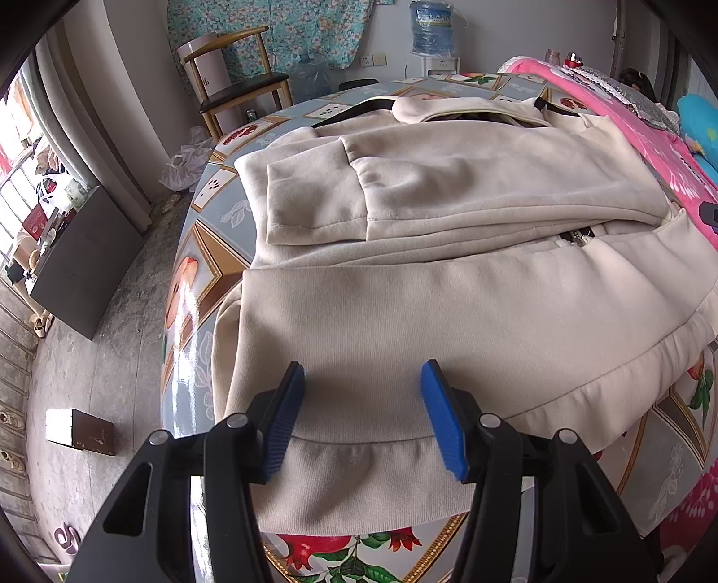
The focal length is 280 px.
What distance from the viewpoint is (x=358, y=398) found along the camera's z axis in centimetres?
11.5

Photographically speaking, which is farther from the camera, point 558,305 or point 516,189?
point 516,189

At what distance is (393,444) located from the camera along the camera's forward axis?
0.102m

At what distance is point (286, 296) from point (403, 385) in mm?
70

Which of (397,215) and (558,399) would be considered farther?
(397,215)

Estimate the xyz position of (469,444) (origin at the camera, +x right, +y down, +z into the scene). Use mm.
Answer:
(32, 41, 68)

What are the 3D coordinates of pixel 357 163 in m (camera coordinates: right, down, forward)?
(-0.001, -0.106, 0.191)

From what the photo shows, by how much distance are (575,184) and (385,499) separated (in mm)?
267

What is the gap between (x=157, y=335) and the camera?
733mm

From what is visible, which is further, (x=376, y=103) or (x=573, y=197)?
(x=376, y=103)

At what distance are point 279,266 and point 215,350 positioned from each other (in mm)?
60

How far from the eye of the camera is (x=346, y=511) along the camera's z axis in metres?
0.087

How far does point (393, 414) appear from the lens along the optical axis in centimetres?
11.0

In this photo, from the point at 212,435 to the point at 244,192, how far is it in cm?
23.5

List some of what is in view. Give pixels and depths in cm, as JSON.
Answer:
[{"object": "beige jacket", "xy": [448, 292], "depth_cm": 13.6}]

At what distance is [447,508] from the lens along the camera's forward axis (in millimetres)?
82

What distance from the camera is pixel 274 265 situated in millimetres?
146

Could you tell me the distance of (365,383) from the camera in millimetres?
118
